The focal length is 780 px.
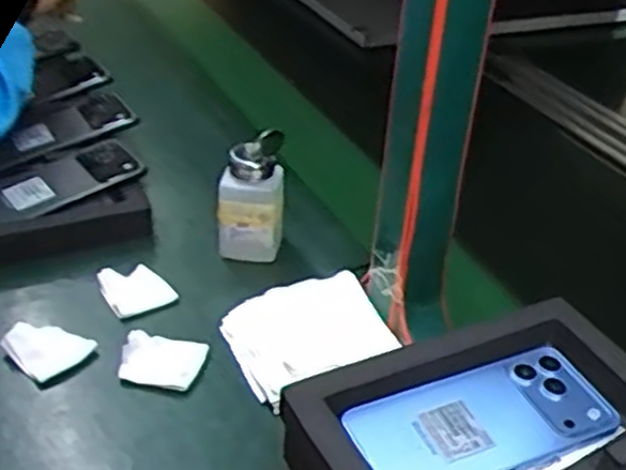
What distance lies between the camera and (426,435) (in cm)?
44.8

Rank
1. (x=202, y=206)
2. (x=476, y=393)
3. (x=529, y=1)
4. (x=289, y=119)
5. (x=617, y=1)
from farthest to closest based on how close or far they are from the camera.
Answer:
(x=617, y=1), (x=529, y=1), (x=289, y=119), (x=202, y=206), (x=476, y=393)

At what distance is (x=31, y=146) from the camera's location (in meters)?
0.756

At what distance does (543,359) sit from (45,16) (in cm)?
63.4

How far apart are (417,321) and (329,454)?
0.213 metres

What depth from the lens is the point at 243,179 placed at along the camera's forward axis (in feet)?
2.127

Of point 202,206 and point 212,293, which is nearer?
point 212,293

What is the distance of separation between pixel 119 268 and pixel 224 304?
0.096 metres

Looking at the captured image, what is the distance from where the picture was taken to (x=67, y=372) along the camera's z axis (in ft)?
1.895

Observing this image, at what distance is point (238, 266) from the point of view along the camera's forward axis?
69.3cm

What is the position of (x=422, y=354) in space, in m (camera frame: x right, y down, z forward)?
(0.069, 0.075, 0.483)

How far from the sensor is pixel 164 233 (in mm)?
773

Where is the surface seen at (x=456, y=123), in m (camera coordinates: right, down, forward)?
(0.101, -0.078, 0.540)

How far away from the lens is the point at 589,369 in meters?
0.502

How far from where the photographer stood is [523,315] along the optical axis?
521mm

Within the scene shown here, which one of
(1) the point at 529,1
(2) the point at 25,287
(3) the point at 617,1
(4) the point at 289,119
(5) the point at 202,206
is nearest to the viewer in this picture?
(2) the point at 25,287

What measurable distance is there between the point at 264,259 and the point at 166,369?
158 millimetres

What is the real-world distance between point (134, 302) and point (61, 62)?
0.333 metres

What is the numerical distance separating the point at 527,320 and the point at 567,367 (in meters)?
0.041

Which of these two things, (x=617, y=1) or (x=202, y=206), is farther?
(x=617, y=1)

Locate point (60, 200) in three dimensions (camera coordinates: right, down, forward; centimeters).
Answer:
(-21.8, -3.0, 69.1)

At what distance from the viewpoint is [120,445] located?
531mm

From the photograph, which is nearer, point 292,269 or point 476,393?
point 476,393
